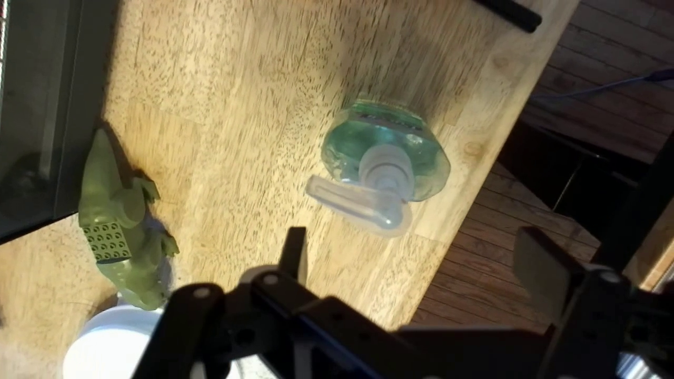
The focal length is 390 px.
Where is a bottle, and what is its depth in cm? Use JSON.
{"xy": [382, 153], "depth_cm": 18.9}
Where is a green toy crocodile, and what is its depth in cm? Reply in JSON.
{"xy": [129, 246], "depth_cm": 30.9}
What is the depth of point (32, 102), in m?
0.256
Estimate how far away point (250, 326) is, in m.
0.114
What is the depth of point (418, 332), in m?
0.095
